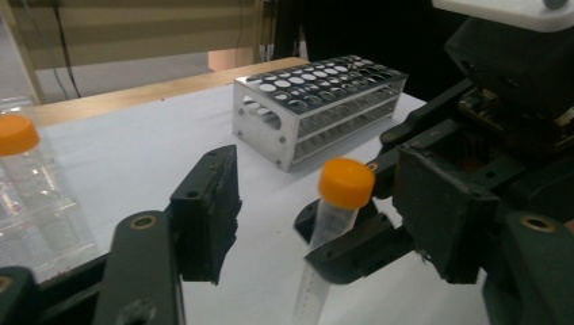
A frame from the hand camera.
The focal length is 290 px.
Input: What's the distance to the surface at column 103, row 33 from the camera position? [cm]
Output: Roughly 128.4 centimetres.
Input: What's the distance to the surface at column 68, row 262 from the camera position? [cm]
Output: Roughly 18.7 centimetres.
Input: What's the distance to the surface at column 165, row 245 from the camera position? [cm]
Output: Roughly 6.2 centimetres.
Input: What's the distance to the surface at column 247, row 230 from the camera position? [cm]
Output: Roughly 25.9 centimetres.
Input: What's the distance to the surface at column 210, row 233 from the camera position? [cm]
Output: Roughly 7.5 centimetres.
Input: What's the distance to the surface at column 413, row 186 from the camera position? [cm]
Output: Roughly 9.1 centimetres.
